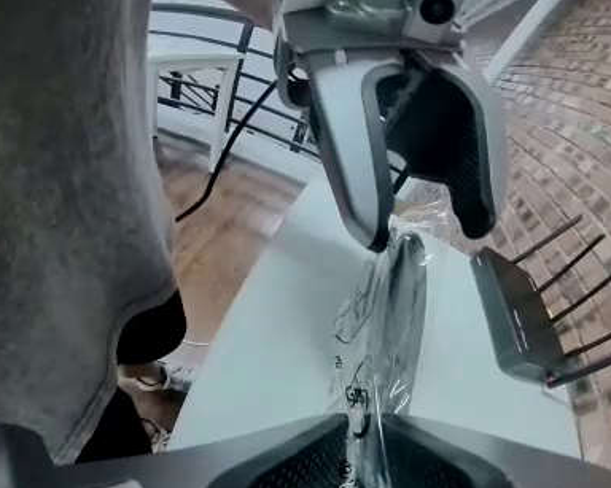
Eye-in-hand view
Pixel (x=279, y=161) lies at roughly 76.3 inches from the camera.
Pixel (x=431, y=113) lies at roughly 5.0 inches from the camera.
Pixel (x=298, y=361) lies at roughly 7.8 inches from the camera.
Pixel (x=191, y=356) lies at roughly 33.7 inches from the camera.
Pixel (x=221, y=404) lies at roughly 6.3 inches from the camera.
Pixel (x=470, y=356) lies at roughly 9.6 inches from the camera.
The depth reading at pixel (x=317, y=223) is 13.6 inches.
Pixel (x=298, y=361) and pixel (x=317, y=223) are 7.9 inches apart.
